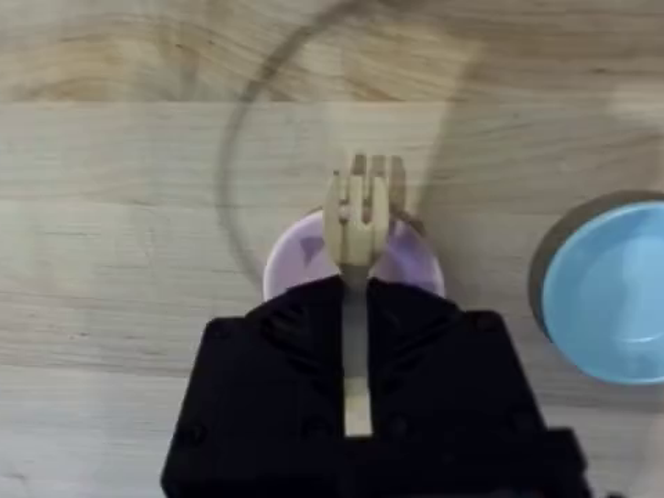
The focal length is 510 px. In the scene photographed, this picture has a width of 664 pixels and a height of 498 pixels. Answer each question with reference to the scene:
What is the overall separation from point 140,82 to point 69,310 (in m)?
0.12

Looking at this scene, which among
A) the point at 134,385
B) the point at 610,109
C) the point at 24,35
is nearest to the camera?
the point at 610,109

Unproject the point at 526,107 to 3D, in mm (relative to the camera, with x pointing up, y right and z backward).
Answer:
(56, 76, -195)

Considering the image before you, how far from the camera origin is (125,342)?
0.853 ft

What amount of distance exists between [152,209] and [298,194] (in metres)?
0.07

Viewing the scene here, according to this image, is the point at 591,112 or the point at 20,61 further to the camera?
the point at 20,61

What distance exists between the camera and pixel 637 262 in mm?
200

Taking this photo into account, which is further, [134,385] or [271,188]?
[134,385]

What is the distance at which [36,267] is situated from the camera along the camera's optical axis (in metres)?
0.26

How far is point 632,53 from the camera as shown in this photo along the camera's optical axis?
183 mm

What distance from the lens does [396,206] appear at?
0.21 meters

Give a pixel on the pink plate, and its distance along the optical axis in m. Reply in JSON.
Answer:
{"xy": [412, 259], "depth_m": 0.211}

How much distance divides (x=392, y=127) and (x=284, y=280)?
80 mm

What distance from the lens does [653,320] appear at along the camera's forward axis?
8.10 inches

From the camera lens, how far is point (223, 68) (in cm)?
20.9

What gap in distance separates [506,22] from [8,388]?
305 millimetres

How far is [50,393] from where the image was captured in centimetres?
27.9

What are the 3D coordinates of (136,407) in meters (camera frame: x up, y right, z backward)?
(-0.084, -0.103, -0.272)
